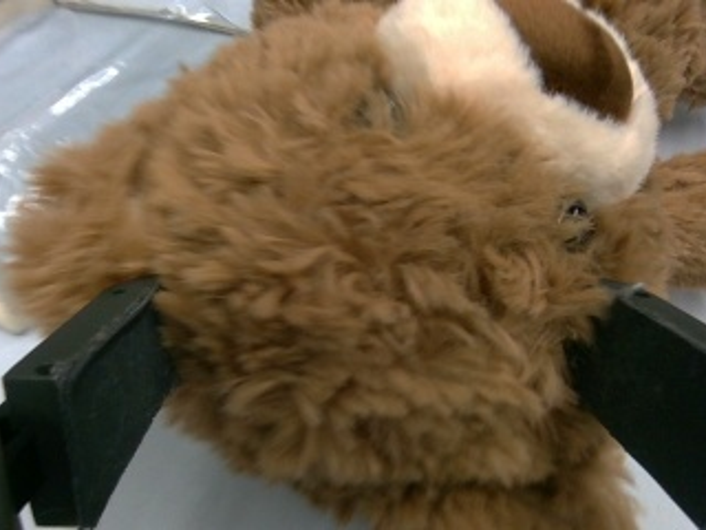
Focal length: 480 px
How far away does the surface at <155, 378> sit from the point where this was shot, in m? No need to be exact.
0.08 metres
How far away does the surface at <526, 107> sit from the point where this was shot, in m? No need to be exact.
0.08 metres
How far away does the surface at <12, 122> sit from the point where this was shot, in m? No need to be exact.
0.26 metres
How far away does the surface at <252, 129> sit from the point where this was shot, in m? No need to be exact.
0.08 metres
